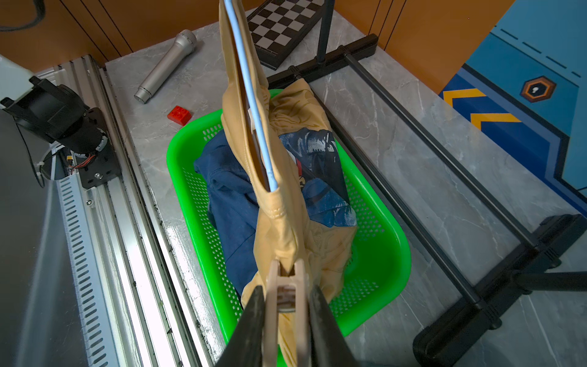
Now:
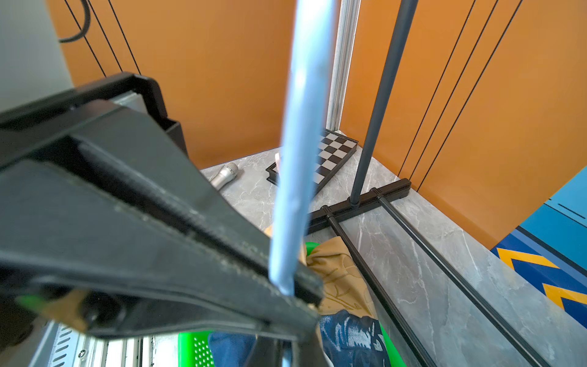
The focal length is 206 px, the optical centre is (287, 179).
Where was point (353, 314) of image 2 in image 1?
[312, 129]
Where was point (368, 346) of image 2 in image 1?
[323, 150]
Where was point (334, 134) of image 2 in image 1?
out of view
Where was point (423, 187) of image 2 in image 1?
[389, 44]
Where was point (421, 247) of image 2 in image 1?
[379, 96]
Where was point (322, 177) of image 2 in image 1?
[289, 39]
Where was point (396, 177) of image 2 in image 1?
[364, 36]
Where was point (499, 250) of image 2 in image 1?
[445, 92]
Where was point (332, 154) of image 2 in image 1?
[299, 14]
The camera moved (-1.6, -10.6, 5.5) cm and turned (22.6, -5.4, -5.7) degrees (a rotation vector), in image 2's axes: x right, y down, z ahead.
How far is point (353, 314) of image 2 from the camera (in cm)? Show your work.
Match in image 1: (312, 129)
Lens distortion: small, but non-square pixels can throw off triangulation
Depth ≈ 27.6 cm
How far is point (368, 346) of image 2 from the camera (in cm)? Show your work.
Match in image 1: (323, 150)
Lens distortion: small, but non-square pixels can throw off triangulation
Depth ≈ 26.1 cm
